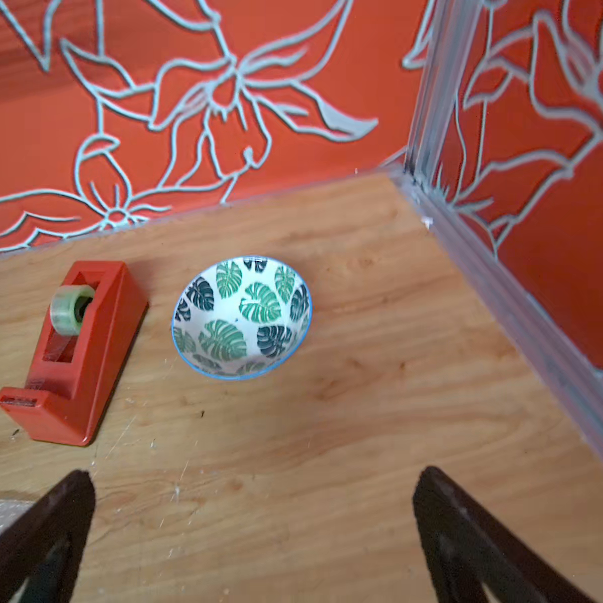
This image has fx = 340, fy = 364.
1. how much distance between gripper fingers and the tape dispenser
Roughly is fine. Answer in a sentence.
That's about 254 mm.
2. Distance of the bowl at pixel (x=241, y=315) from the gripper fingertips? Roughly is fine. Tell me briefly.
approx 254 mm
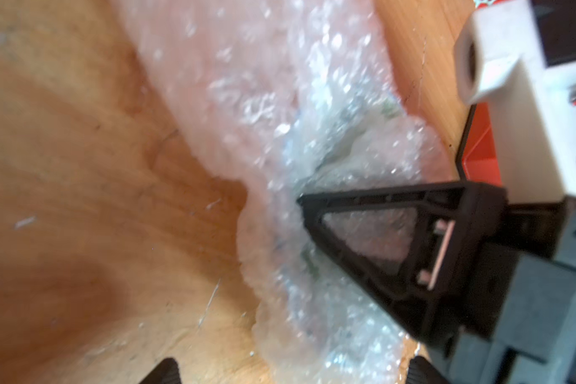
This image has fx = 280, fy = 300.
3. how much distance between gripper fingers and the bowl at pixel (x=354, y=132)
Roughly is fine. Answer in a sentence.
That's about 104 mm.
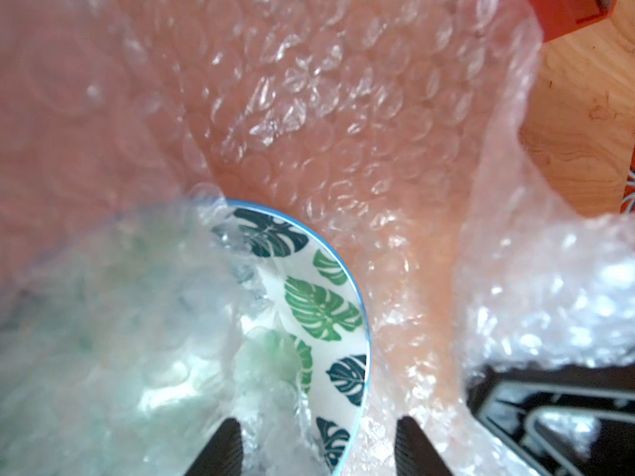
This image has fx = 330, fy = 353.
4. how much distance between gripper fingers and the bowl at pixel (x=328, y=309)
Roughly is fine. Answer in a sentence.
That's about 66 mm.
